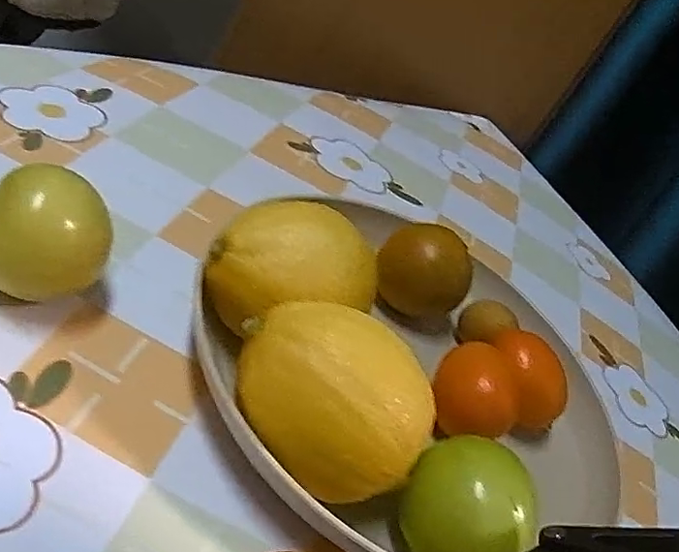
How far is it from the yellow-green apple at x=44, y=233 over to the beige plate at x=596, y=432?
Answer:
24.2 centimetres.
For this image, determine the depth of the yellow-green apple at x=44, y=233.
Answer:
21.2 centimetres.
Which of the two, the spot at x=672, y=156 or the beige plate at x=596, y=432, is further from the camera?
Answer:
The spot at x=672, y=156.
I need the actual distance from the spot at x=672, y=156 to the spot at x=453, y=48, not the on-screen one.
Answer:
22.3 centimetres.
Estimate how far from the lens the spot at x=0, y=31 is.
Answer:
88.9 centimetres.
